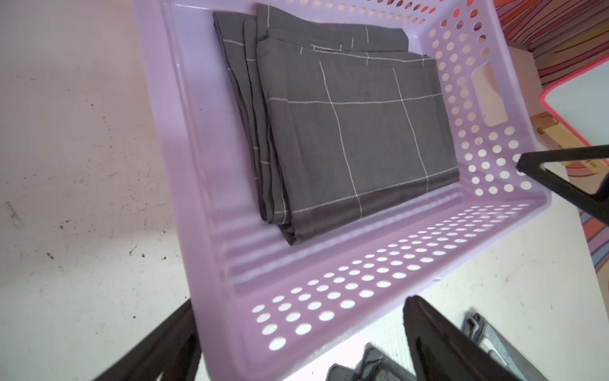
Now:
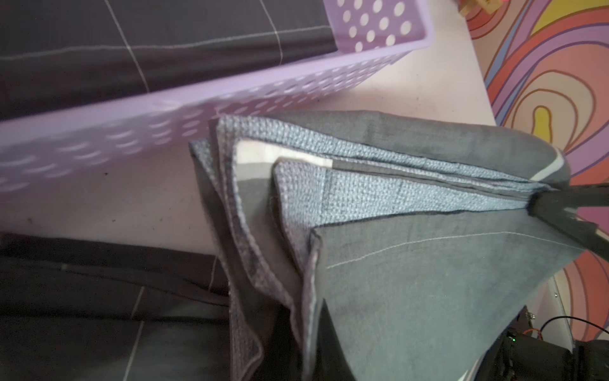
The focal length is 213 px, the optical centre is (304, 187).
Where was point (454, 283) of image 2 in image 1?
out of view
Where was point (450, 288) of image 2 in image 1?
out of view
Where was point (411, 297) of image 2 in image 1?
out of view
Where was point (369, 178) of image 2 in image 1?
out of view
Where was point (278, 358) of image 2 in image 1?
on the gripper
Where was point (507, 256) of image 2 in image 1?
out of view
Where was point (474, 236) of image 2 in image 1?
out of view
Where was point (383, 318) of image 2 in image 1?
out of view
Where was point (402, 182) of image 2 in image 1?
out of view
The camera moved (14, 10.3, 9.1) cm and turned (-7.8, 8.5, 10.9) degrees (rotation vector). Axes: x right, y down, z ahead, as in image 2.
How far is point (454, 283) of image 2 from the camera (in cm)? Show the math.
In image 1: out of view, so can't triangulate
Depth by eye ≈ 15.9 cm
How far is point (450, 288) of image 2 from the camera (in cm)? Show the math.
In image 1: out of view, so can't triangulate
Depth by eye ≈ 15.8 cm
